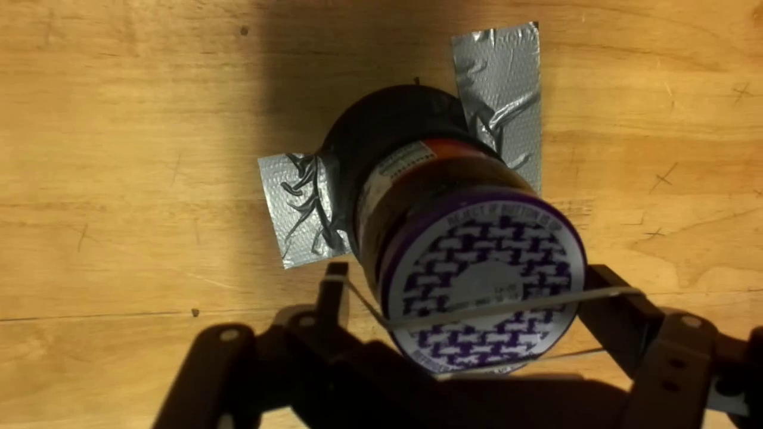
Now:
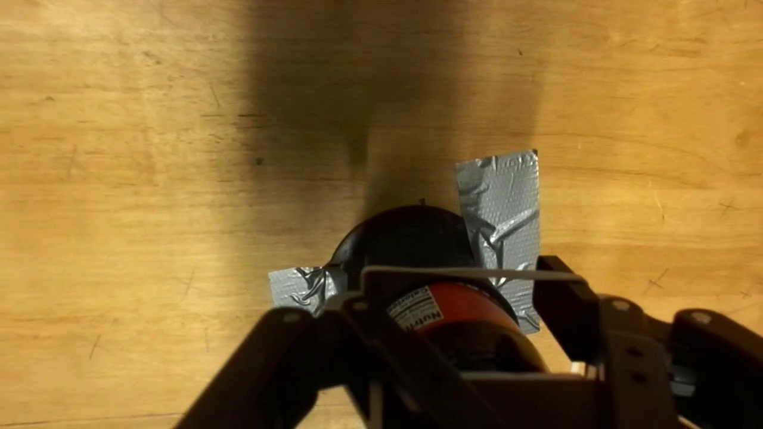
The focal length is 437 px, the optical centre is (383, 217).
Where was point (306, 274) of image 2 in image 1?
[297, 160]
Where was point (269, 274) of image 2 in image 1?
[259, 160]
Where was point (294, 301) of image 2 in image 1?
[286, 191]
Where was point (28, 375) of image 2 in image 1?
[16, 266]
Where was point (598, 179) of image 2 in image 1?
[603, 58]
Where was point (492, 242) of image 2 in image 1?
[491, 127]
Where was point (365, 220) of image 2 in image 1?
[358, 101]
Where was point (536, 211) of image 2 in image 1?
[537, 93]
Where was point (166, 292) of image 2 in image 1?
[153, 178]
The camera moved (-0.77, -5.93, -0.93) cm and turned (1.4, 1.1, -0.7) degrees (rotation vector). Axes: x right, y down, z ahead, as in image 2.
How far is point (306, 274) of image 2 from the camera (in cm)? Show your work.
In image 1: (297, 160)
Lens distortion: small
Corrected for the turn = (297, 160) rotated by (-1.4, -1.1, 0.7) degrees = (289, 170)
Parallax in y = 170 - 274 = -104 px
Pixels from centre = 170 - 217 = -47 px
Depth = (focal length * move down - pixels from centre * move ahead) / parallax = (437 * (-5.93) - (-47) * (-0.93)) / (-104) = (-2591.41 - 43.71) / (-104) = -2635.12 / (-104) = 25.3 cm
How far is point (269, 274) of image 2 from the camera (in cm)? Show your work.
In image 1: (259, 160)
Lens distortion: small
Corrected for the turn = (259, 160) rotated by (-1.4, -1.1, 0.7) degrees = (251, 169)
Parallax in y = 169 - 274 = -105 px
Pixels from centre = 169 - 217 = -48 px
Depth = (focal length * move down - pixels from centre * move ahead) / parallax = (437 * (-5.93) - (-48) * (-0.93)) / (-105) = (-2591.41 - 44.64) / (-105) = -2636.05 / (-105) = 25.1 cm
